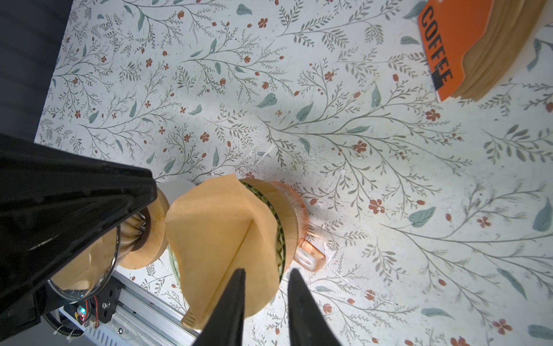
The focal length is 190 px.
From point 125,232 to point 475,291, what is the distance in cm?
37.8

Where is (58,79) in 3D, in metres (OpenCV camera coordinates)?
(-0.493, -0.199, 0.458)

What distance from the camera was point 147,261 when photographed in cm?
22.8

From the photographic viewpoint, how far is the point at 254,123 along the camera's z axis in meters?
0.310

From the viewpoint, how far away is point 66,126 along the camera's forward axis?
1.430 ft

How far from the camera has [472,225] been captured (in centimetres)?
22.3

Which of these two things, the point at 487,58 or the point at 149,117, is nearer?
the point at 487,58

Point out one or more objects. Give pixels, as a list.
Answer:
- dripper [288,215]

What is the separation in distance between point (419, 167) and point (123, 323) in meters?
0.527

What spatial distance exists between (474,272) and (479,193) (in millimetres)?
84

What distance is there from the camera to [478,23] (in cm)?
17.8

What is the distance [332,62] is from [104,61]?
18.62 inches

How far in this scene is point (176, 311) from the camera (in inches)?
12.63

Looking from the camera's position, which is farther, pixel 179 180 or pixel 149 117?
pixel 149 117

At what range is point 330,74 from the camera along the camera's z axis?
282mm

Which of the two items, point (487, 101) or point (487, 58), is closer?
point (487, 58)

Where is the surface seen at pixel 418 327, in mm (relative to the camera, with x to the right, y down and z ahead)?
(180, 176, 229)

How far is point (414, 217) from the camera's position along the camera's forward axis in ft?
0.786
